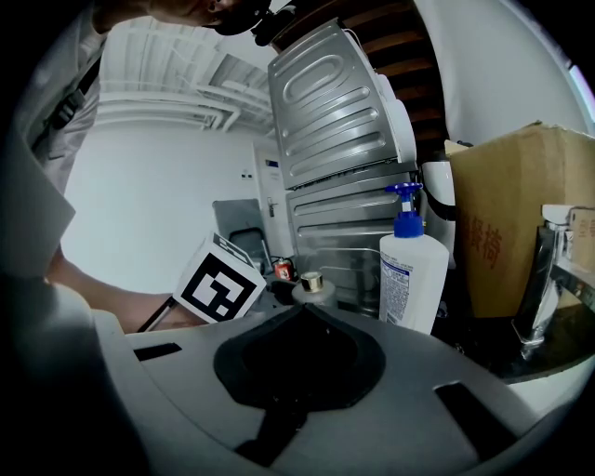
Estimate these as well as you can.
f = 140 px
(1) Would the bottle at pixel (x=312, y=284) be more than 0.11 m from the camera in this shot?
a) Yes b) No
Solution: a
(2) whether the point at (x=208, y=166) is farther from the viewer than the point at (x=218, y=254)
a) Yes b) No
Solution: a
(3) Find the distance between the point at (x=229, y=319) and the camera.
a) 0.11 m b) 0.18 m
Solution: a
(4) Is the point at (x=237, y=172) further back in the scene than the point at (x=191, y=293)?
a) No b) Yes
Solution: b
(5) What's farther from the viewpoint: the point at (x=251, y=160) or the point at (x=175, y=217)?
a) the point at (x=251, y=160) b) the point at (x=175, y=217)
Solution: a
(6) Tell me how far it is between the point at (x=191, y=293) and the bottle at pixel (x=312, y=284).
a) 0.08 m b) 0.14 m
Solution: b
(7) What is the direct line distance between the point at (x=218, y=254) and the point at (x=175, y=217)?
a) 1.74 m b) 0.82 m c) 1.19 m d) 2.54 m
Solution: a
